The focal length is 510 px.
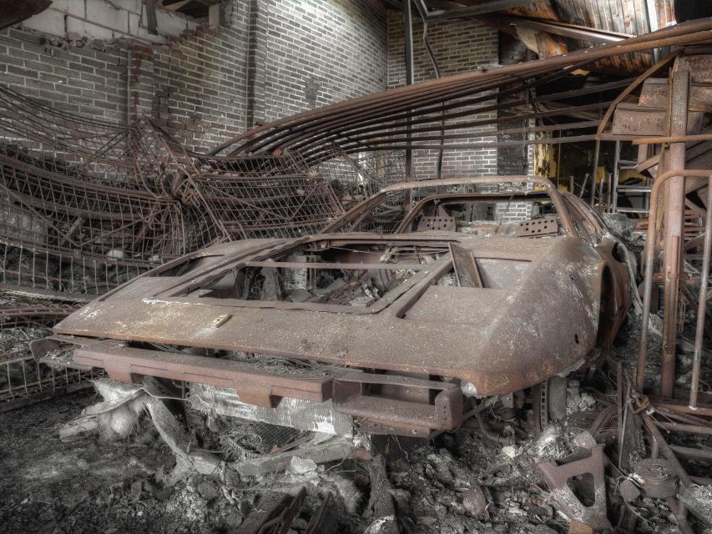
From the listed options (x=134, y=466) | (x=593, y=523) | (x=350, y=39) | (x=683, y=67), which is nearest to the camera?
(x=593, y=523)

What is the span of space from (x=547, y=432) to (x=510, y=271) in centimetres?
85

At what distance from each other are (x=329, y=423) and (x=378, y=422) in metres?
0.42

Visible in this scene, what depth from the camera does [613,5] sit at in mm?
5333

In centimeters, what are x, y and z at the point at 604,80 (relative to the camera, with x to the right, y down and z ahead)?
(460, -345, 935)

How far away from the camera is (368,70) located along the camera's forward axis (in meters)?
10.2

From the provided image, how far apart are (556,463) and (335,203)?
4019 mm

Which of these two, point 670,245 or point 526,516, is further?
point 670,245

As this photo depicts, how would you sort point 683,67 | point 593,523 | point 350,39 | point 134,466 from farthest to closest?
point 350,39, point 683,67, point 134,466, point 593,523

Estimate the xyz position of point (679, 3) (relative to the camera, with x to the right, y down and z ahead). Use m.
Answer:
(2.69, -2.19, 4.20)

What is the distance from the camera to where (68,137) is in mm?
4667

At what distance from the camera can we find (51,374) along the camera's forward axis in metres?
3.72

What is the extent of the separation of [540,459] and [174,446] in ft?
5.90

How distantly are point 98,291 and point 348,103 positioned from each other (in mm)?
2937

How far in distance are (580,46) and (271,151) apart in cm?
452

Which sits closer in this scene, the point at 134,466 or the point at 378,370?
the point at 378,370

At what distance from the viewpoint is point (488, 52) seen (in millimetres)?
9517

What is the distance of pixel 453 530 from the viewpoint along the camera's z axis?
207cm

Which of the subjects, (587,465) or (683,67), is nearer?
(587,465)

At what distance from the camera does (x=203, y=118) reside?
677cm

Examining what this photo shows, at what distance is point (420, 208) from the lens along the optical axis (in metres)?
4.30

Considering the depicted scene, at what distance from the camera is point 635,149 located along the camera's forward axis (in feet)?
40.5

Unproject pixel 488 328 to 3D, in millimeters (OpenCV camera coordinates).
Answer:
(495, 229, 1893)
